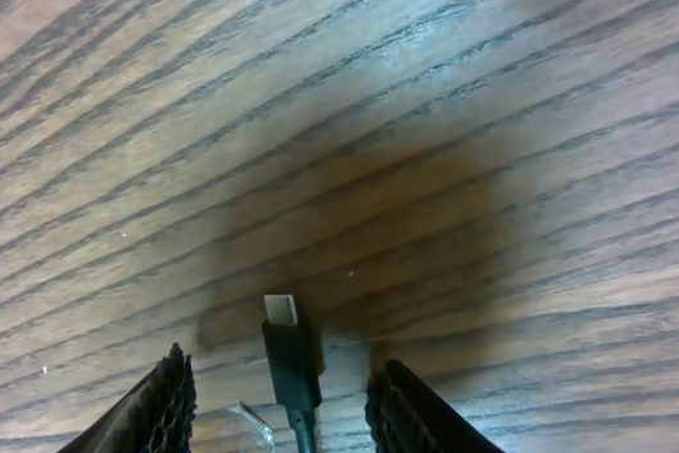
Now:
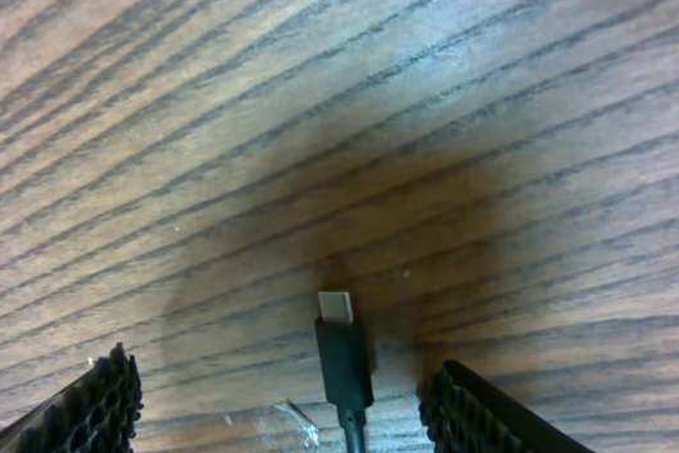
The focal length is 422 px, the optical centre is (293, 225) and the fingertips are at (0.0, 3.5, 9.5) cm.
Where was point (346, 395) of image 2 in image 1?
[295, 396]
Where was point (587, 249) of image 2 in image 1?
[523, 245]
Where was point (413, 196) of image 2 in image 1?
[352, 196]
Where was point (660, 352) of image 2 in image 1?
[595, 343]
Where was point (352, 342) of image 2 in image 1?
[297, 344]
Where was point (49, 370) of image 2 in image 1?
[4, 381]
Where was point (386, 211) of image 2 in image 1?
[325, 213]
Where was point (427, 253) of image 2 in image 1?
[369, 253]
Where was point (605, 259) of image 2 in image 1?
[541, 254]
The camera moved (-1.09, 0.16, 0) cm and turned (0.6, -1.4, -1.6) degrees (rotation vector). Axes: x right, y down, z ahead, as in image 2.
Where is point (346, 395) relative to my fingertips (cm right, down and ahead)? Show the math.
In image 1: (295, 396)
Lens distortion: small
With the camera's turn undone = (295, 396) rotated by (-0.6, 1.4, 1.6) degrees = (300, 401)
Parallax in x = 300 - 346 = -46 px
Pixels from centre = 300 - 293 = 7 px
Depth = (focal length * move right - pixels from centre * move ahead) / parallax = (422 * (-1.09) - 7 * 0) / (-46) = (-459.98 - 0) / (-46) = -459.98 / (-46) = 10.0 cm
Right of the camera = (x - centre x) * depth / focal length = (346 - 293) * 10.0 / 422 = 1.3 cm
Down from the camera = (y - centre y) * depth / focal length = (395 - 225) * 10.0 / 422 = 4.0 cm
From the fingertips = (right, down, depth) - fingertips = (1.3, 4.0, 10.0) - (0.0, 3.5, 9.5) = (1.3, 0.5, 0.5) cm
Between the fingers? yes
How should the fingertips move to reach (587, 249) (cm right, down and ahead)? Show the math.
In image 1: (523, 245)
Lens distortion: small
With the camera's turn undone = (523, 245) rotated by (-0.6, 1.4, 1.6) degrees = (536, 256)
Parallax in x = 536 - 587 = -51 px
Pixels from centre = 536 - 293 = 243 px
Depth = (focal length * move right - pixels from centre * move ahead) / parallax = (422 * (-1.09) - 243 * 0) / (-51) = (-459.98 - 0) / (-51) = -459.98 / (-51) = 9.0 cm
Right of the camera = (x - centre x) * depth / focal length = (587 - 293) * 9.0 / 422 = 6.3 cm
Down from the camera = (y - centre y) * depth / focal length = (249 - 225) * 9.0 / 422 = 0.5 cm
From the fingertips = (right, down, depth) - fingertips = (6.3, 0.5, 9.0) - (0.0, 3.5, 9.5) = (6.3, -3.0, -0.5) cm
Between the fingers? no
